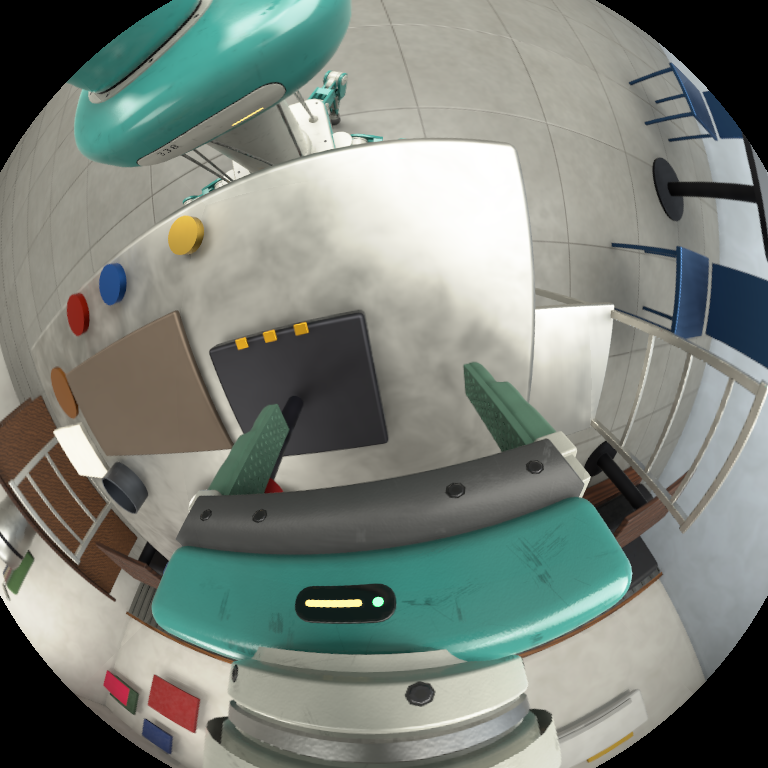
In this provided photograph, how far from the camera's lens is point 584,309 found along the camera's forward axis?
21.40 inches

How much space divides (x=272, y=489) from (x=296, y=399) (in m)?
0.111

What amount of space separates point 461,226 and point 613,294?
1388 millimetres

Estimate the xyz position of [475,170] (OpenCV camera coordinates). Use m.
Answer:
(0.084, -0.195, 0.176)

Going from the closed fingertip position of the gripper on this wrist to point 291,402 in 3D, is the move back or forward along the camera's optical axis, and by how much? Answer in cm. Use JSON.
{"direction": "forward", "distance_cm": 7.4}

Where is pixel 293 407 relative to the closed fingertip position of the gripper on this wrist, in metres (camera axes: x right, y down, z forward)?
(-0.071, 0.012, 0.068)

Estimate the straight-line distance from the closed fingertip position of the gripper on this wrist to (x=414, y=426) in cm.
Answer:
15.0

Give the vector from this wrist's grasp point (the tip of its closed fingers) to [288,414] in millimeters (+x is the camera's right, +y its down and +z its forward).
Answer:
(-72, 17, 57)

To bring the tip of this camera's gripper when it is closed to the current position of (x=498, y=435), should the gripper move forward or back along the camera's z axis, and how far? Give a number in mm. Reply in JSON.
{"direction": "back", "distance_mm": 46}

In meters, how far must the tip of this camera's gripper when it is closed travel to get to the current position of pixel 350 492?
0.092

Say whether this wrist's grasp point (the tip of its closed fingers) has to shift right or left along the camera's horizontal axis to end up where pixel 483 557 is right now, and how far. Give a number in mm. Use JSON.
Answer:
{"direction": "right", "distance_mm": 26}

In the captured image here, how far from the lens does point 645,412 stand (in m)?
1.331

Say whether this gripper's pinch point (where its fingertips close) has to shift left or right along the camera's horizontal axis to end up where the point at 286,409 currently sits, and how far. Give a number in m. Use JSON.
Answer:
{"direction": "left", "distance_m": 0.076}

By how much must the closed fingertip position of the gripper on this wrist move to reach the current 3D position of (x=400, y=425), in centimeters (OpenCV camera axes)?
(2.6, 3.7, 13.8)

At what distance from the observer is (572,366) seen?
61.6cm

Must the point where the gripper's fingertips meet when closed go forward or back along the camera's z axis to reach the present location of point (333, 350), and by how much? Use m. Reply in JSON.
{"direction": "forward", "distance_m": 0.073}

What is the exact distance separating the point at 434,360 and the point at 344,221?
0.156 metres

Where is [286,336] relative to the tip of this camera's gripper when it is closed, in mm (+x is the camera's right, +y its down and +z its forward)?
(-77, -50, 65)

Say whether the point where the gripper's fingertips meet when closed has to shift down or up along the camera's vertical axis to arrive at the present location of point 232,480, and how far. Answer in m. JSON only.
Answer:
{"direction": "down", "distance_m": 0.031}

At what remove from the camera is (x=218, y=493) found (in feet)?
0.270
